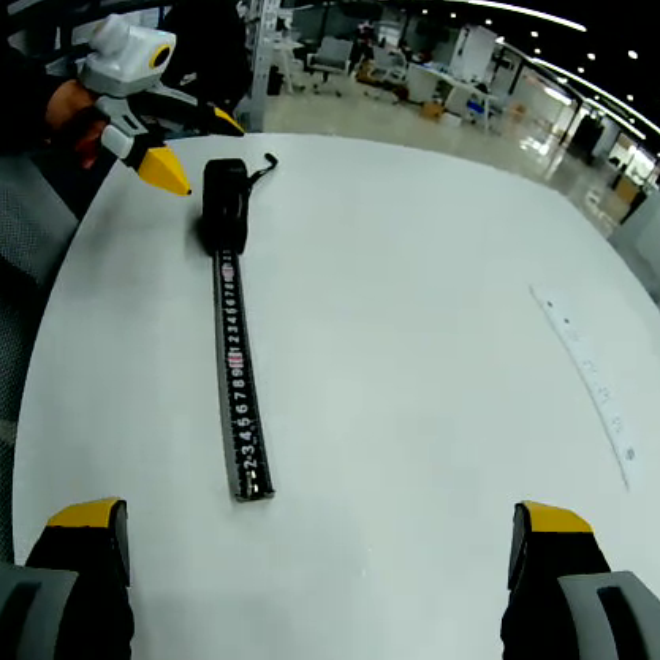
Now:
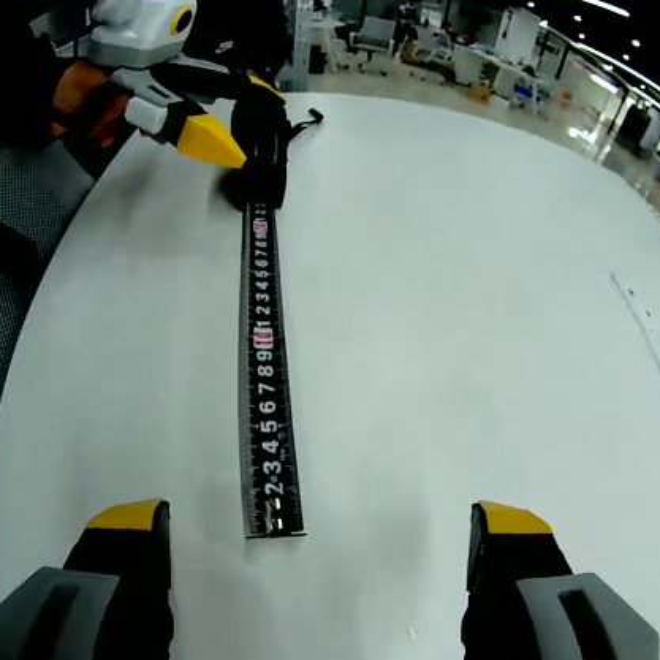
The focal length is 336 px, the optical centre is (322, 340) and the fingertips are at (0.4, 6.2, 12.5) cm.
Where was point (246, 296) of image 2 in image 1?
[220, 328]
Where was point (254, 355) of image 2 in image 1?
[229, 372]
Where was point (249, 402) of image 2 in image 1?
[229, 412]
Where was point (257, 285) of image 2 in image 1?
[228, 320]
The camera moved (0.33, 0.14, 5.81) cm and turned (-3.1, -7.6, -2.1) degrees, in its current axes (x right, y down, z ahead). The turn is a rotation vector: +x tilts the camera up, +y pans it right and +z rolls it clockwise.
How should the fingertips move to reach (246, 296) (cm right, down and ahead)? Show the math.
In image 1: (220, 328)
Lens distortion: small
With the camera's turn undone = (220, 328) rotated by (3.1, 7.6, 2.1) degrees = (268, 308)
Parallax in x = 268 - 246 = 22 px
Pixels from centre = 268 - 322 = -54 px
Depth = (focal length · move right - pixels from centre · move ahead) / parallax = (336 · 0.33 - (-54) · 5.81) / 22 = (110.88 - (-313.74)) / 22 = 424.62 / 22 = 19.3 cm
Right of the camera ≈ -4.5 cm
Down from the camera ≈ -2.6 cm
From the fingertips = (right, down, depth) - fingertips = (-4.5, -2.6, 19.3) - (0.4, 6.2, 12.5) = (-4.9, -8.8, 6.8) cm
Between the fingers? no
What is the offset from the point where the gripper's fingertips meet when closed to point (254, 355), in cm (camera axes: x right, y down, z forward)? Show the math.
In image 1: (229, 372)
Lens distortion: too large to triangulate
Estimated depth ≈ 17.4 cm
Right of the camera = (x - centre x) · depth / focal length = (254 - 322) · 17.4 / 336 = -3.5 cm
Down from the camera = (y - centre y) · depth / focal length = (355 - 340) · 17.4 / 336 = 0.8 cm
From the fingertips = (right, down, depth) - fingertips = (-3.5, 0.8, 17.4) - (0.4, 6.2, 12.5) = (-3.9, -5.4, 4.9) cm
Between the fingers? no
